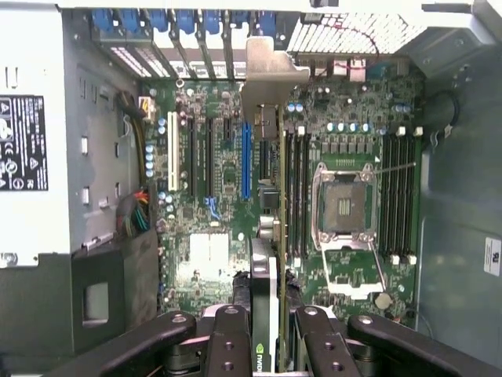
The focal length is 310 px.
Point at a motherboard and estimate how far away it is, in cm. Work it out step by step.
Location: (353, 133)
Edges: (157, 189), (417, 195)
Size in the image = √((417 − 157)² + (195 − 189)²) = 260 px
Real size ≈ 30.5 cm
Distance = focal length × real size / size in the image = 310 × 30.5 / 260 = 36.4 cm
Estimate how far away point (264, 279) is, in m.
0.13
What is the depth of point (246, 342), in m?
0.09
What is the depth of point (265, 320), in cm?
13.0
